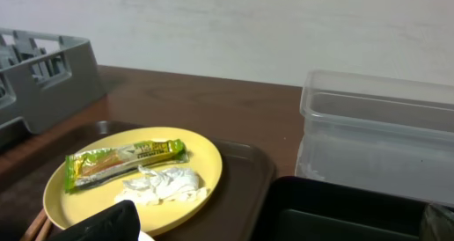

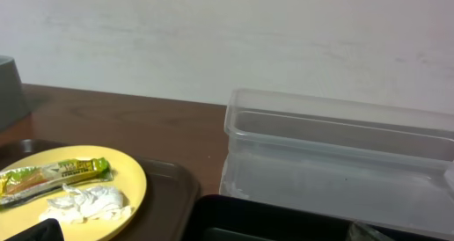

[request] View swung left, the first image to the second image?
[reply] no
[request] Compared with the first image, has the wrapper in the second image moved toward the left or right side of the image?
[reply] left
